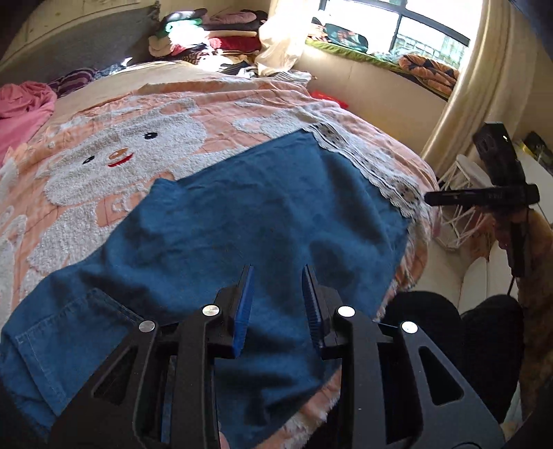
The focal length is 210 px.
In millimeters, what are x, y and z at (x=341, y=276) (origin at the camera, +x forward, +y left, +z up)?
(164, -53, -46)

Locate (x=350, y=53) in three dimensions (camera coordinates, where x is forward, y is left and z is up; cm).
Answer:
(121.2, -59.2, 131.6)

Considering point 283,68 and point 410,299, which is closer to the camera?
point 410,299

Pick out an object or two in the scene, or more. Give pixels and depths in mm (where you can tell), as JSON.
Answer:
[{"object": "white lace hem", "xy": [373, 173]}, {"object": "peach checked blanket", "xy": [242, 104], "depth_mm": 408}]

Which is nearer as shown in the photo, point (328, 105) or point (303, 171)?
point (303, 171)

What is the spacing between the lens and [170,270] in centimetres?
13.9

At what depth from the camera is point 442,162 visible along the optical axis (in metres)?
1.08

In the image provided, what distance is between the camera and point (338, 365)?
0.428 feet

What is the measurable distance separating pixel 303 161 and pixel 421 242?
7.74 inches

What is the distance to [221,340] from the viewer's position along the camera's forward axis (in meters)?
0.07

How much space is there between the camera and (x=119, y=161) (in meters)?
0.23

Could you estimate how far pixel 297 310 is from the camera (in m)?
0.15

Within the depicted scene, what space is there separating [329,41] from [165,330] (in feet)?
6.95

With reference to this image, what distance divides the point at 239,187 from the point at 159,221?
0.274ft

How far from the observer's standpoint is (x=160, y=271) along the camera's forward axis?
135 millimetres

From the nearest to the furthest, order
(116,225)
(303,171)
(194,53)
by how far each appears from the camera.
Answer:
(116,225) → (303,171) → (194,53)

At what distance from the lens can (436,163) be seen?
43.88 inches

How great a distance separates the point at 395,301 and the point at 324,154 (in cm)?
20.3
